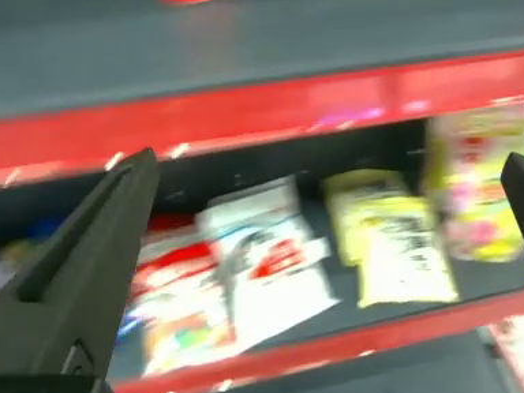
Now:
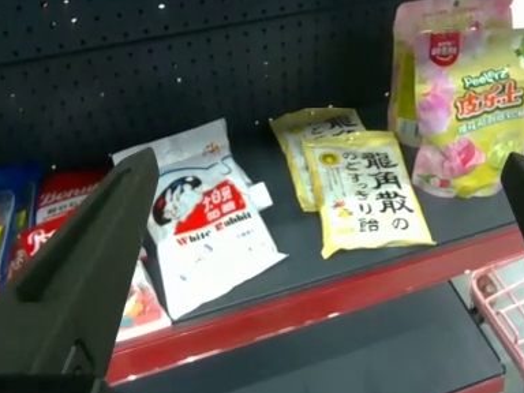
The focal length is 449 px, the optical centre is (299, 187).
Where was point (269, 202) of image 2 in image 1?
[324, 255]
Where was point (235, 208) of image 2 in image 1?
[295, 260]
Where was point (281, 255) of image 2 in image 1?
[334, 301]
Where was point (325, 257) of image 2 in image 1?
[361, 308]
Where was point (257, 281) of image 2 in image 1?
[311, 322]
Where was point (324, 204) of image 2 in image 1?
[363, 262]
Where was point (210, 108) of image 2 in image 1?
[274, 168]
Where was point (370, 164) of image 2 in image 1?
[406, 228]
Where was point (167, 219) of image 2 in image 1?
[242, 267]
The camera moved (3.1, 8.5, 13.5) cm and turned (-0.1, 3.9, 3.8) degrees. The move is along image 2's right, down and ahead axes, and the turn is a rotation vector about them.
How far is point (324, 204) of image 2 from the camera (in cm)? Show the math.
In image 1: (363, 262)
Lens distortion: small
With the camera's turn undone = (363, 262) rotated by (0.1, -3.9, -3.8) degrees = (337, 257)
Parallax in y = 257 - 204 = 53 px
Pixels from centre = 257 - 187 = 70 px
Depth = (focal length × move down - pixels from centre × move ahead) / parallax = (449 × 8.5 - 70 × 13.5) / 53 = (3816.5 - 945) / 53 = 2871.5 / 53 = 54.2 cm
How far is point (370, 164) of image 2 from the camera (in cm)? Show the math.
In image 1: (406, 228)
Lens distortion: small
With the camera's turn undone = (406, 228) rotated by (0.1, -3.9, -3.8) degrees = (377, 221)
Parallax in y = 221 - 164 = 57 px
Pixels from centre = 221 - 187 = 34 px
Depth = (focal length × move down - pixels from centre × move ahead) / parallax = (449 × 8.5 - 34 × 13.5) / 57 = (3816.5 - 459) / 57 = 3357.5 / 57 = 58.9 cm
